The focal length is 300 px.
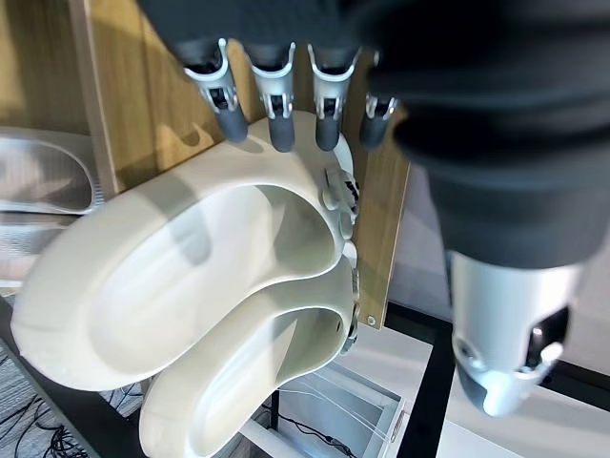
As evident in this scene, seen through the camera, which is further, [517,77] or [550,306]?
[550,306]

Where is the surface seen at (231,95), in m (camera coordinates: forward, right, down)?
(0.114, -0.031, -0.057)

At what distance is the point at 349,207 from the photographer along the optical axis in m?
0.19

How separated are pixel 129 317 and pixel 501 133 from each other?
18.3 cm

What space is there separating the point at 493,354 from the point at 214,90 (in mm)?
127

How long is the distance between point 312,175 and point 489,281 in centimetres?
13.5

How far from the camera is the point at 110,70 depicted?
0.14m

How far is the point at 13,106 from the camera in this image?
13.74 inches

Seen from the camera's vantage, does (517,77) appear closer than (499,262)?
Yes

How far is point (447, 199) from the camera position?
0.216 feet

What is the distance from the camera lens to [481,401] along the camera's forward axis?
0.11m

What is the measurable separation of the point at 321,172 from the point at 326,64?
0.09 meters

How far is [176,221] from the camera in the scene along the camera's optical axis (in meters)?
0.17

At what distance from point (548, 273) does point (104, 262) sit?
0.539 ft

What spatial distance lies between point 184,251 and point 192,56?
120mm

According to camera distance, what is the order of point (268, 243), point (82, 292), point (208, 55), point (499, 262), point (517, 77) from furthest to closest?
point (268, 243) > point (82, 292) > point (208, 55) > point (499, 262) > point (517, 77)

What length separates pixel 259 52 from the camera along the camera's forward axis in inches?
3.69

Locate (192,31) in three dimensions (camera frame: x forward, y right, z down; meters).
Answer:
(0.071, -0.029, -0.051)

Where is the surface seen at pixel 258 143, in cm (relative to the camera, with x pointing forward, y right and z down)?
(18.9, -3.4, -6.5)

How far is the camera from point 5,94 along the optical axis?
0.34m

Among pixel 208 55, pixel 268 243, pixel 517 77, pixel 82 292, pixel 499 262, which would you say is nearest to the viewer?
pixel 517 77

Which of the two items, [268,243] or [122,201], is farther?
[268,243]

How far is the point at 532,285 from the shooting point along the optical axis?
0.227ft
